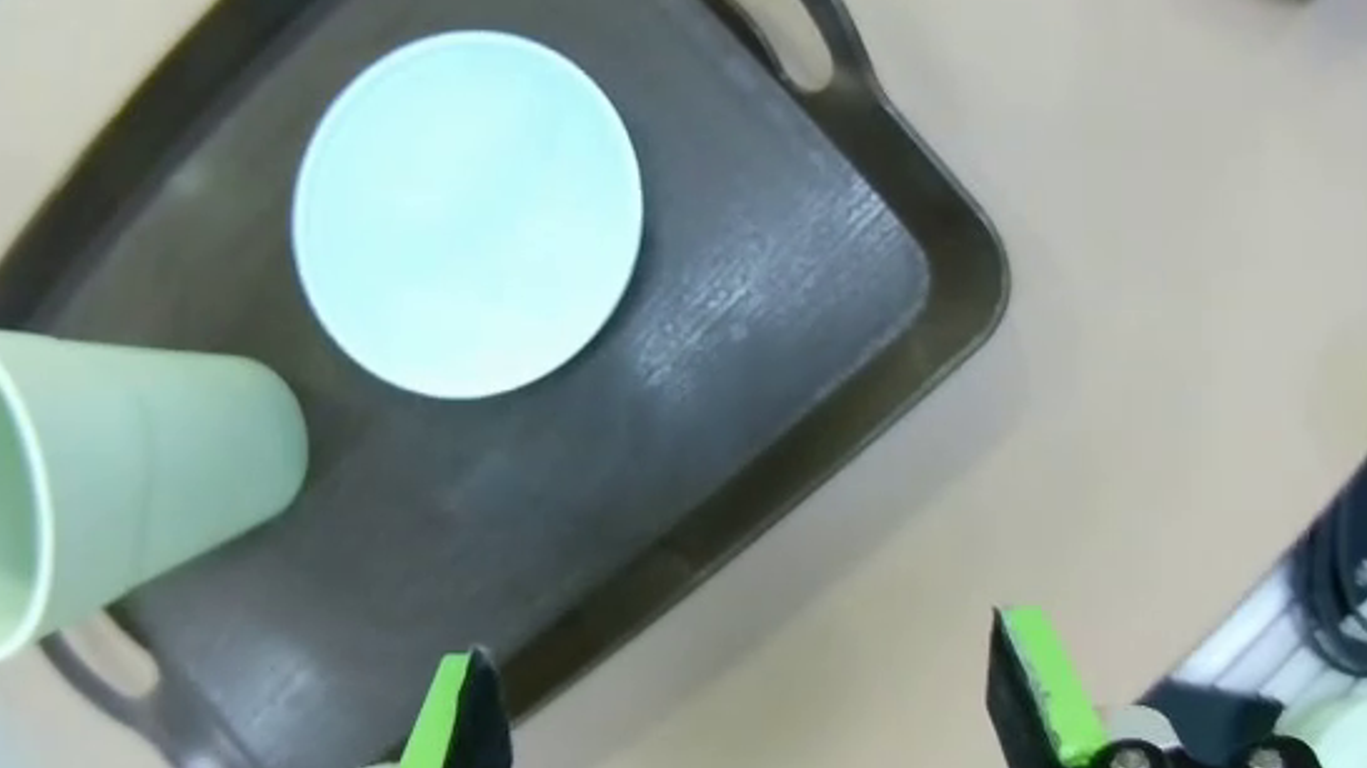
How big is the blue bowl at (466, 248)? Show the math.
Physical size ~ 11.7 cm
Opposite edges: (466, 31), (466, 399)
Apparent size = 399 - 31 = 368 px
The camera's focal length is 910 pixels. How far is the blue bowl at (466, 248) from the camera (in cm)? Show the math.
Depth = focal length * physical size / apparent size = 910 * 11.7 / 368 = 28.9 cm
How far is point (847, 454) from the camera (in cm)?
29.7
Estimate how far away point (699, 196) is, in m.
0.323
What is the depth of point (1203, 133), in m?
0.311
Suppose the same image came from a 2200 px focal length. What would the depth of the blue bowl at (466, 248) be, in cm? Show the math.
Depth = focal length * physical size / apparent size = 2200 * 11.7 / 368 = 69.9 cm
